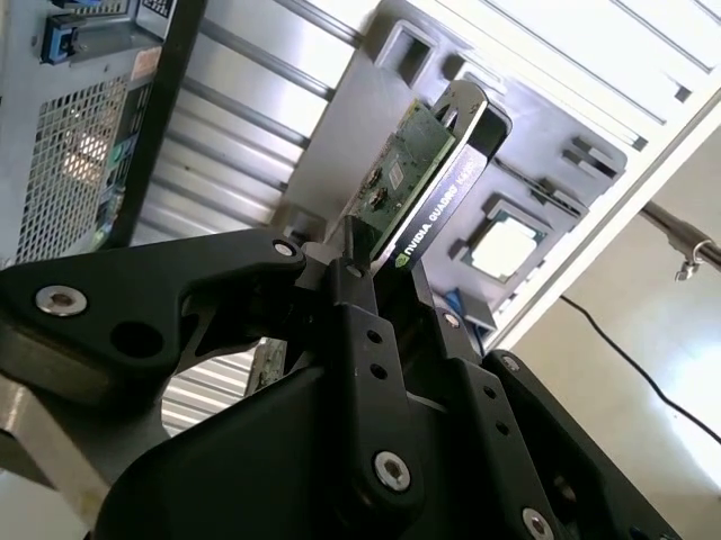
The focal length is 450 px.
Operator: Could you tell me how far apart the point at (74, 294) and the gpu @ (424, 186) really are?
a) 90 millimetres
b) 53 millimetres
Robot: a
Operator: How far away does the point at (74, 294) sit from the point where this was shot?
a) 67 millimetres
b) 10 millimetres
c) 36 millimetres
d) 19 millimetres
Robot: a
Operator: Quick one: depth of the point at (587, 210)?
a) 335 millimetres
b) 215 millimetres
c) 521 millimetres
Robot: a
Operator: From this vantage point, how far off is the point at (50, 99)?
a) 177 millimetres
b) 383 millimetres
Robot: a
Operator: From this vantage point, how far off is the gpu @ (424, 186)?
a) 73 millimetres
b) 126 millimetres
Robot: b
